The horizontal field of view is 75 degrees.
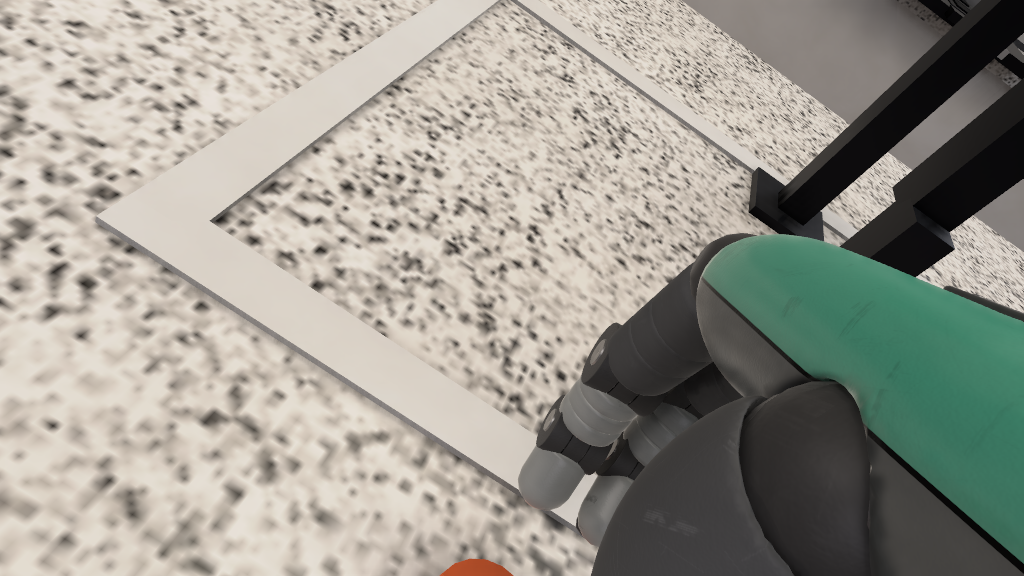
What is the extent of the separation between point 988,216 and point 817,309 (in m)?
3.473

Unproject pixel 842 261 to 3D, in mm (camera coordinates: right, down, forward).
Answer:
(57, -5, 115)

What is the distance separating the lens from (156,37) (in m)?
0.379

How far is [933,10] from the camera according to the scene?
7.593 ft

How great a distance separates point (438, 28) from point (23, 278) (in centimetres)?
36.5

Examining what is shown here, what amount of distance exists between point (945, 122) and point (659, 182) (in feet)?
9.211

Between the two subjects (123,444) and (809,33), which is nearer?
(123,444)

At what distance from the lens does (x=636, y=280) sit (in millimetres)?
459

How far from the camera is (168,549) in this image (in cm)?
22.8

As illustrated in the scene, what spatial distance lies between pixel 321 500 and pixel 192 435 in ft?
0.180

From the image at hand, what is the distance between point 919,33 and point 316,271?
2986mm

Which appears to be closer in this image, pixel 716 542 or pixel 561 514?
pixel 716 542

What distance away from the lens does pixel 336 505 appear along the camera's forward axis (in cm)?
26.5

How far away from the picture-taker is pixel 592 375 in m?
0.198

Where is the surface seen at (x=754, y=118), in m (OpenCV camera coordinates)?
(0.280, -0.195, 0.772)

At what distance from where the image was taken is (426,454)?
0.298 metres

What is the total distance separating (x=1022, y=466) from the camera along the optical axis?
0.217ft

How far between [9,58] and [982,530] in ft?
1.335

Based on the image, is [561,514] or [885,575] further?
[561,514]

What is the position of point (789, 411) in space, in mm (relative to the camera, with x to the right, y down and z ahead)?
(38, 17, 92)

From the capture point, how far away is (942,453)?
73 millimetres

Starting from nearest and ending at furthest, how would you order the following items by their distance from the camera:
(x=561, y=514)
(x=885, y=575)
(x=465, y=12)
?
1. (x=885, y=575)
2. (x=561, y=514)
3. (x=465, y=12)

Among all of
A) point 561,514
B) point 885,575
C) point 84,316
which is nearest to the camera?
point 885,575
